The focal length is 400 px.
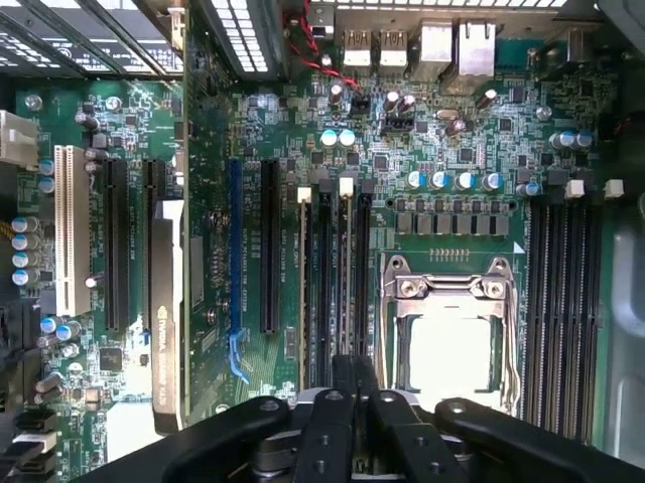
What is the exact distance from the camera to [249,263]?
0.21m

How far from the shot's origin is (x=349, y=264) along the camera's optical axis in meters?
0.21

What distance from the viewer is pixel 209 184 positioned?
0.540 ft

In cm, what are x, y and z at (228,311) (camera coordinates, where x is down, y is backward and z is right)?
(3.2, -19.6, -4.6)

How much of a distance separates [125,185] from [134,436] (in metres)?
0.13

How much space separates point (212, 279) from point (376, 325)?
3.61 inches

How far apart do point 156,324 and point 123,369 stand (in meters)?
0.09

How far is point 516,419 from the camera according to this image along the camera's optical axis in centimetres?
9.5

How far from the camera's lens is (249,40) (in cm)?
16.2

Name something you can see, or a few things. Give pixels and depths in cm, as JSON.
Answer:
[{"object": "metal-framed processor socket", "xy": [447, 332], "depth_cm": 20.9}, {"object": "motherboard", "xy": [475, 131], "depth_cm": 21.1}]

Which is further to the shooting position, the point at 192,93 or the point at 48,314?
the point at 48,314

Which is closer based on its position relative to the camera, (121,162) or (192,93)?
(192,93)

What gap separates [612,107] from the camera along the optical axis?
0.21 m

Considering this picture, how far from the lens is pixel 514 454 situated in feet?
0.28

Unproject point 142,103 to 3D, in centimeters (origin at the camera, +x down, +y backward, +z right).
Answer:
(-7.6, -20.9, -9.5)

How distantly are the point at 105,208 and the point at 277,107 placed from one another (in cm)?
10.4

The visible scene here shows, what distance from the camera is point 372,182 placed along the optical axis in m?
0.20

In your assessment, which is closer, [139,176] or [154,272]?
[154,272]
